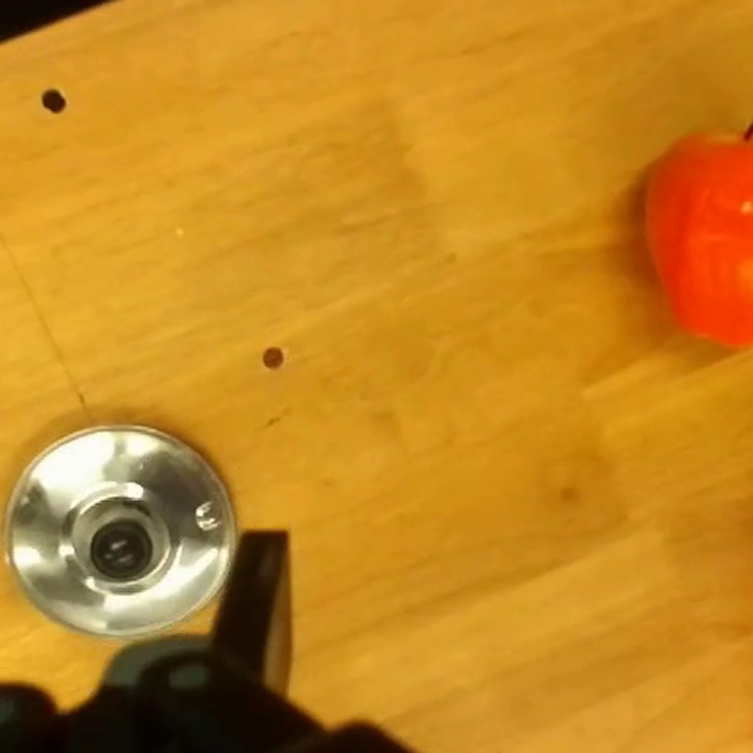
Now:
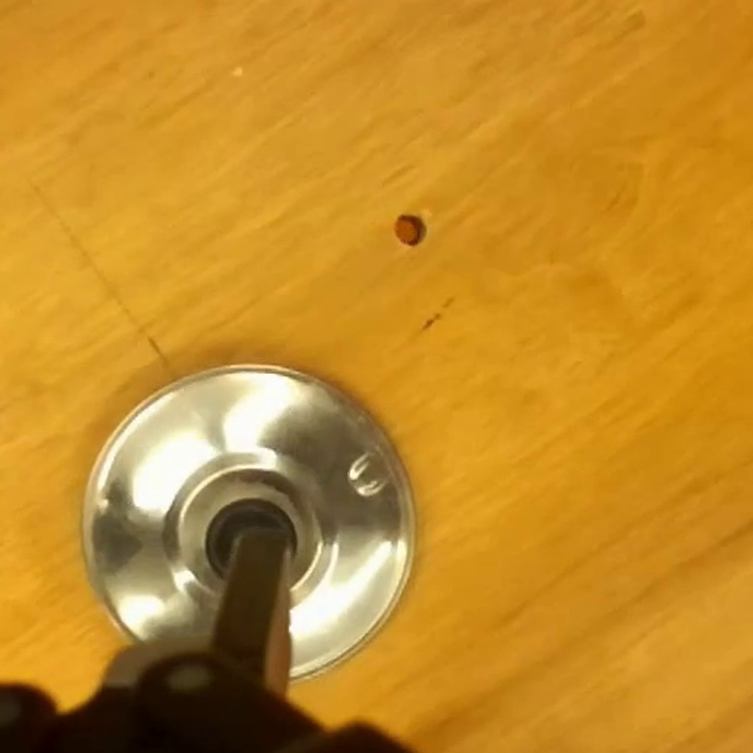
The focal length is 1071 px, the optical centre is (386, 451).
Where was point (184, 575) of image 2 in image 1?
[69, 555]
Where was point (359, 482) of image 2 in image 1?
[202, 518]
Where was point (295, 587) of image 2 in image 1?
[144, 579]
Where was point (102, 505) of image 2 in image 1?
[24, 500]
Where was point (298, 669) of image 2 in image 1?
[134, 631]
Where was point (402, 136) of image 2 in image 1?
[280, 297]
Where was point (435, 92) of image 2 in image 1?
[309, 274]
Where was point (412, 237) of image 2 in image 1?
[272, 363]
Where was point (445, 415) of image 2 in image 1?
[270, 483]
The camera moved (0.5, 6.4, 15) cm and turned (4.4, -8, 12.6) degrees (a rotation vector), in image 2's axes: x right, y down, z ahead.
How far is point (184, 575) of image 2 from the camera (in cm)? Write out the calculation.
In image 1: (69, 555)
Lens distortion: small
Corrected for the turn = (69, 555) rotated by (-4.4, 8, -12.6) degrees = (261, 684)
Disparity in y = 684 - 575 = 109 px
Pixels from centre = 684 - 451 = 233 px
Depth = (focal length · move down - pixels from centre · move ahead) / disparity = (1071 · 6.4 - 233 · 15) / 109 = (6854.4 - 3495) / 109 = 3359.4 / 109 = 30.8 cm
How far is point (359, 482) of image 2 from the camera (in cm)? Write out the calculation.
In image 1: (202, 518)
Lens distortion: small
Corrected for the turn = (202, 518) rotated by (-4.4, 8, -12.6) degrees = (379, 621)
Disparity in y = 621 - 482 = 139 px
Pixels from centre = 621 - 451 = 170 px
Depth = (focal length · move down - pixels from centre · move ahead) / disparity = (1071 · 6.4 - 170 · 15) / 139 = (6854.4 - 2550) / 139 = 4304.4 / 139 = 31.0 cm
